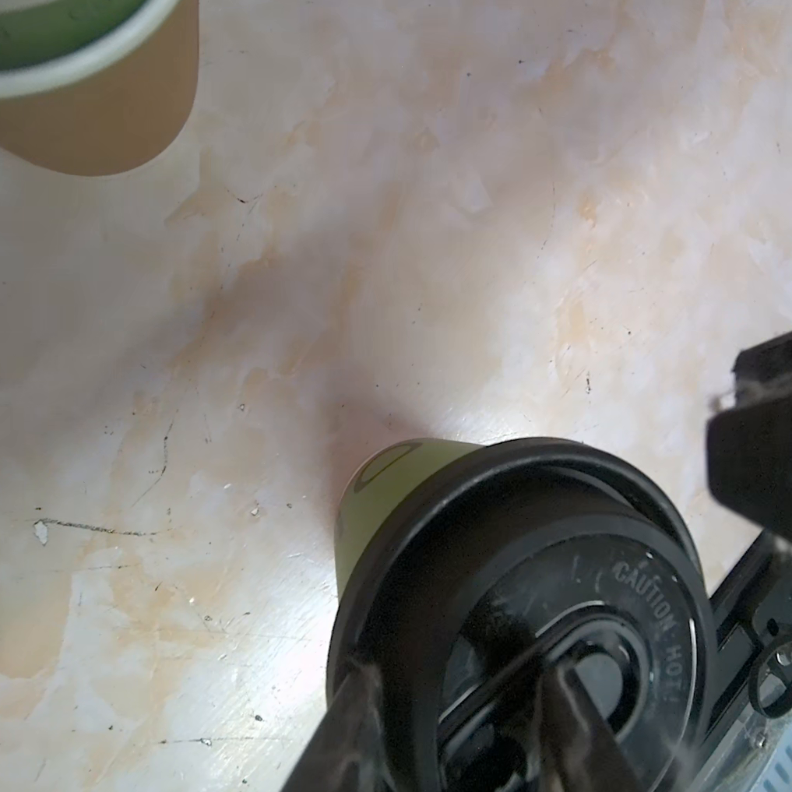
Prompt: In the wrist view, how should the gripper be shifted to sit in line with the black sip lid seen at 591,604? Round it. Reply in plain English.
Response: The end effector points straight at the black sip lid seen at 591,604 after shifting 3 cm to the right and 1 cm up.

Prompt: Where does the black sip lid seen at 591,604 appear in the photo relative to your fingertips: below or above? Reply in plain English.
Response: The black sip lid seen at 591,604 appears above the fingertips in the photo.

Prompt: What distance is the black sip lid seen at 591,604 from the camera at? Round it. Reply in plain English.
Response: The distance from the camera to the black sip lid seen at 591,604 comes out to 10 cm.

